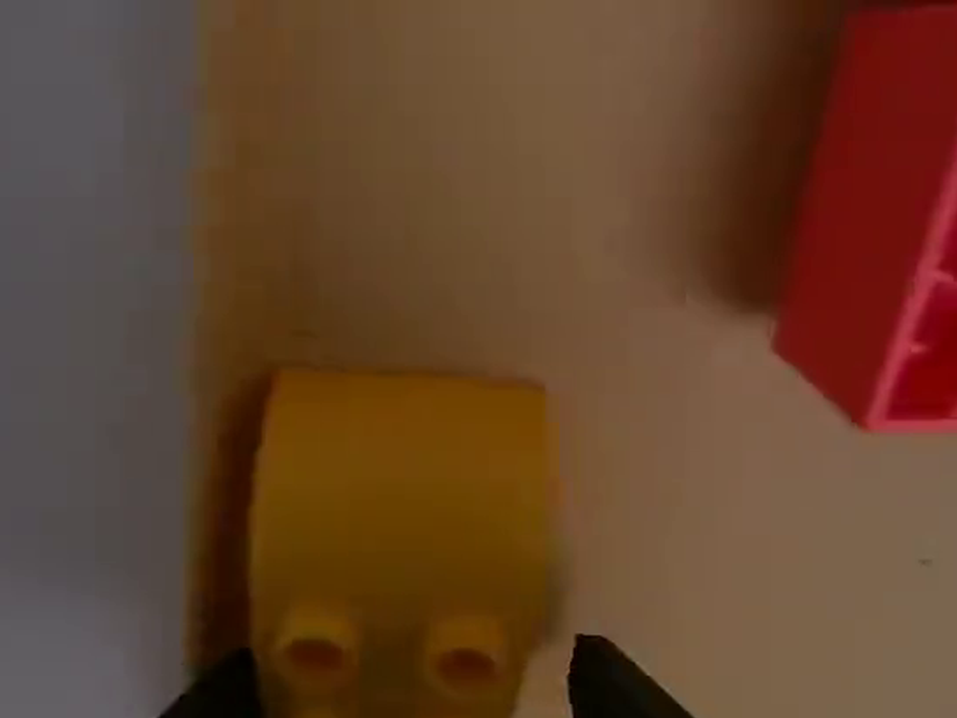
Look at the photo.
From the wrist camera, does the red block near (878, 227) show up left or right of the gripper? Right
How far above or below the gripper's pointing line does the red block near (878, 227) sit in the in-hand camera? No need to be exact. Up by 62 mm
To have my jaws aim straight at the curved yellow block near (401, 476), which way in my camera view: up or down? Up
